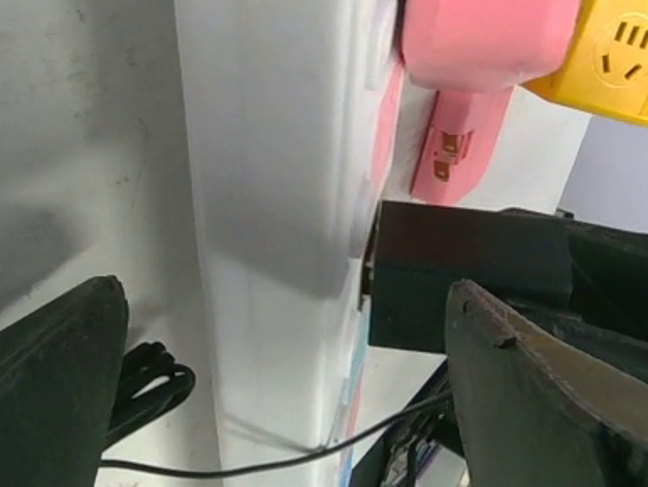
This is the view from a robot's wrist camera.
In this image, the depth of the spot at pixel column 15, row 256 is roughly 14.3 centimeters.
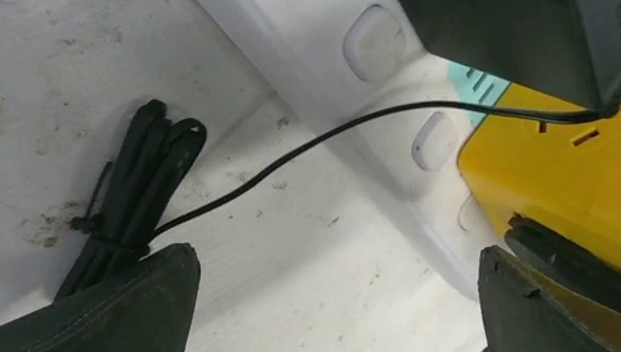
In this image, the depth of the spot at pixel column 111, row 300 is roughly 10.4 centimeters.
